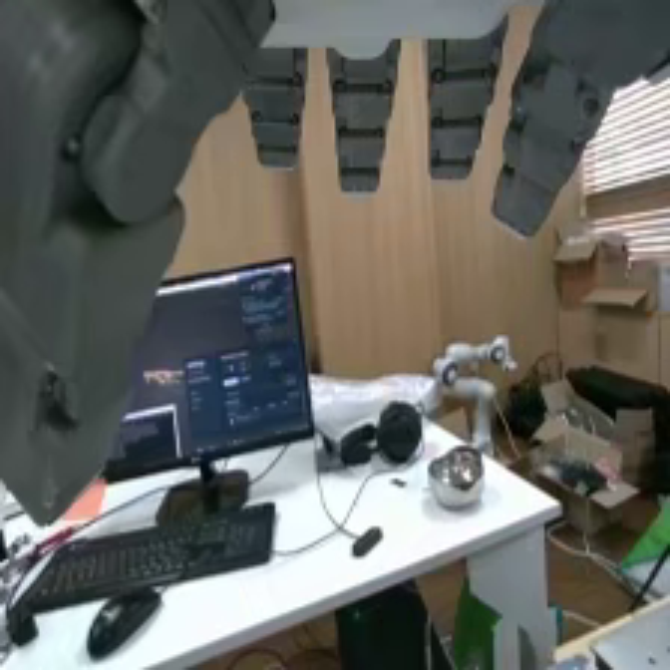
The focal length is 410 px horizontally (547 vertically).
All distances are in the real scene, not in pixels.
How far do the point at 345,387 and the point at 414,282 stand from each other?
1.635 meters

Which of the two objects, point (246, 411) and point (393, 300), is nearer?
point (246, 411)

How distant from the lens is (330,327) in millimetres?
2504

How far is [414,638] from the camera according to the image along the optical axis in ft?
2.957

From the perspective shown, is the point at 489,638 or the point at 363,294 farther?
the point at 363,294

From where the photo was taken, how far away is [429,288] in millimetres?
2649

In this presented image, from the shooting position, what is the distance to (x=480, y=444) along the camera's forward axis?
8.920ft

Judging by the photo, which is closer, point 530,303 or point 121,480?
point 121,480

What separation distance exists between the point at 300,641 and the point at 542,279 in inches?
107.97

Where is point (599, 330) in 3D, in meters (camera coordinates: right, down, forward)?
(1.938, -0.016, 3.027)

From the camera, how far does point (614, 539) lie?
6.061ft

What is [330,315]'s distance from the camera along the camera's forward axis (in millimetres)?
2500

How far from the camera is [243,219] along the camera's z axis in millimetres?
2640

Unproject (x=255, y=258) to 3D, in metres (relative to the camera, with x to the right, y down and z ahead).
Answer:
(-0.545, -0.367, 2.676)

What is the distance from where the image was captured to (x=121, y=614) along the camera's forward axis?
614mm

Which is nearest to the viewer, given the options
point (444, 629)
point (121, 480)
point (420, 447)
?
point (121, 480)

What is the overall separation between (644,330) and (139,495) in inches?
121.27

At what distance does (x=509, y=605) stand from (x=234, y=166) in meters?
2.399

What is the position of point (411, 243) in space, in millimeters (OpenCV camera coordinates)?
(456, -429, 2602)

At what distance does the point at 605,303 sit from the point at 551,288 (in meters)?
0.430

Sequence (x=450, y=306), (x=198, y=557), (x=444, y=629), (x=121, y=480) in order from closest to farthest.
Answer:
(x=198, y=557) → (x=121, y=480) → (x=444, y=629) → (x=450, y=306)

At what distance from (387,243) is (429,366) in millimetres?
662

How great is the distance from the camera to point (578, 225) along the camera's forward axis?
3.256m
